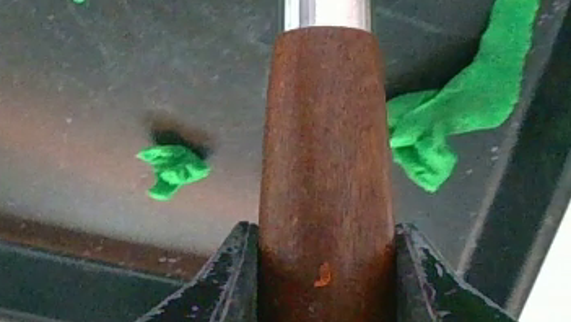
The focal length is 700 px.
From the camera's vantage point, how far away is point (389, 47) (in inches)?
8.58

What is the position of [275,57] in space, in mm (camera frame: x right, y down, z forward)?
(-2, -20, 134)

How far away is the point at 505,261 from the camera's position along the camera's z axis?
228mm

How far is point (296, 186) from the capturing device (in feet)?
0.404

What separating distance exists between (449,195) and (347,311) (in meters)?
0.128

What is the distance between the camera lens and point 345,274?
119 millimetres

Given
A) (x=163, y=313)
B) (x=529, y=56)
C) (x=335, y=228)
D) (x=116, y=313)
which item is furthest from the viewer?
(x=116, y=313)

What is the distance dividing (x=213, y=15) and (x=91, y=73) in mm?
43

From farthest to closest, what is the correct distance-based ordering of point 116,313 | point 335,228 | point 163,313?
point 116,313 → point 335,228 → point 163,313

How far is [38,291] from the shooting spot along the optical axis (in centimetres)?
24.0

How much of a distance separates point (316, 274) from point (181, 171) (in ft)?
0.385

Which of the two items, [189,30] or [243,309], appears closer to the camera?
[243,309]

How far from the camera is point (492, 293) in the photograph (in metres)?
0.234

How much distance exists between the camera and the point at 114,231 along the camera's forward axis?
0.806ft

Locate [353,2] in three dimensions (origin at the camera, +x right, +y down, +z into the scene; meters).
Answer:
(0.013, -0.030, 0.131)

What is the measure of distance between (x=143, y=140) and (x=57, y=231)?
4.7cm

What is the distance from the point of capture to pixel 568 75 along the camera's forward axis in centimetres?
20.9

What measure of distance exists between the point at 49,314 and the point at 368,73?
0.513 ft

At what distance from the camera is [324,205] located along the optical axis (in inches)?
4.76

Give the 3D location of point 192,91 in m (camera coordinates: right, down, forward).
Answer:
(-0.029, -0.022, 0.226)
